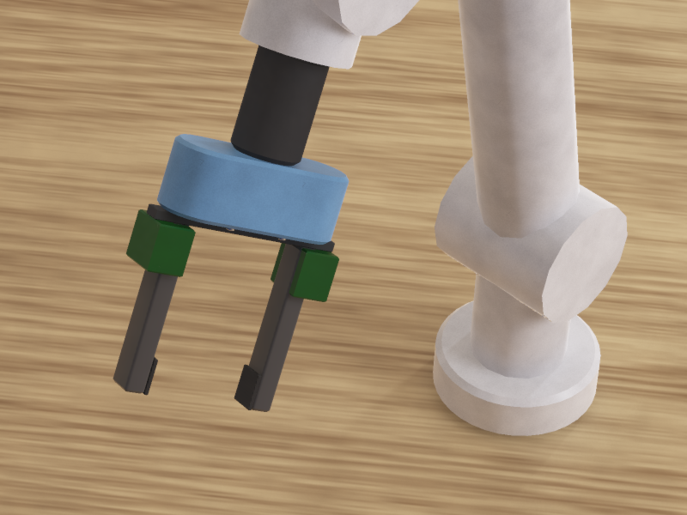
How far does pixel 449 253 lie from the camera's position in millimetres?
1764

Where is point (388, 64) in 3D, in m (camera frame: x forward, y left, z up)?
(2.116, -0.036, 0.153)

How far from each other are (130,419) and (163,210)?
34.3cm

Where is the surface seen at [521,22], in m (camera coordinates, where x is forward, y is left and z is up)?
(1.567, -0.105, 0.138)

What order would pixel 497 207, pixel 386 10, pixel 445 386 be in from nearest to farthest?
pixel 386 10 → pixel 497 207 → pixel 445 386

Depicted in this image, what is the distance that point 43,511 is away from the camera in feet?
5.70

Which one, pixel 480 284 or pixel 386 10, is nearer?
pixel 386 10

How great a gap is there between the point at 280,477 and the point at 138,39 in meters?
0.50

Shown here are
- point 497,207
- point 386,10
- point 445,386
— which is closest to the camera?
point 386,10

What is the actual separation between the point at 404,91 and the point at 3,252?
35.8cm

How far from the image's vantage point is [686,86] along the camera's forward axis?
2.11 metres

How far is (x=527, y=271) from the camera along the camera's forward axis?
1.71 metres

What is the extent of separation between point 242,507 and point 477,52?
1.161 ft

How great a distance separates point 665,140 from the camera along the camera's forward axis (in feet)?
6.75

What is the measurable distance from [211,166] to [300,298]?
10.8cm

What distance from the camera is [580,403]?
1808 mm

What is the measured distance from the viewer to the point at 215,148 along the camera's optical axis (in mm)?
1493

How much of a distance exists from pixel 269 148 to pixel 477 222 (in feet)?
0.88

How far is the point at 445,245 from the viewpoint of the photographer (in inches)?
69.33

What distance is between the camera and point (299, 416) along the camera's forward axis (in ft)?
5.95

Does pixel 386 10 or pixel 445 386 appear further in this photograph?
pixel 445 386

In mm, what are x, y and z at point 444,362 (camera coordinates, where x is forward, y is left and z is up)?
(1811, -68, -71)
